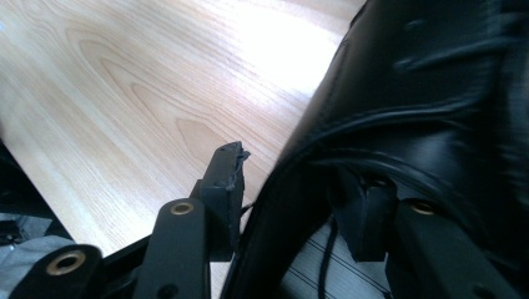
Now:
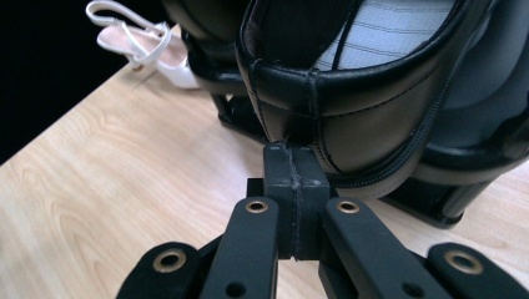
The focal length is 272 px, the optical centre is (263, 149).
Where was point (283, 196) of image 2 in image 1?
on the gripper
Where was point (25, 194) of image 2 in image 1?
[33, 25]
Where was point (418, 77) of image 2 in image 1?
moved
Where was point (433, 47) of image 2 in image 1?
moved
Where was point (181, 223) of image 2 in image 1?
[231, 24]
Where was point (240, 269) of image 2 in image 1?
on the gripper
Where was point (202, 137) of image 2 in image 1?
out of view
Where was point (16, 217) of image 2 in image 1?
[32, 50]
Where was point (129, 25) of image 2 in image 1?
out of view
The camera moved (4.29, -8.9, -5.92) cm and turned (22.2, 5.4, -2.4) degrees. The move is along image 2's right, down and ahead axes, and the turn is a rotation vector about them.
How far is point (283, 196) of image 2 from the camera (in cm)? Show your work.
Match in image 1: it moves with the camera, so can't triangulate
Estimated depth: about 8.0 cm
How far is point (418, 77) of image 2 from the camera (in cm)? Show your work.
Match in image 1: it moved, so can't triangulate
Estimated depth: about 8.4 cm
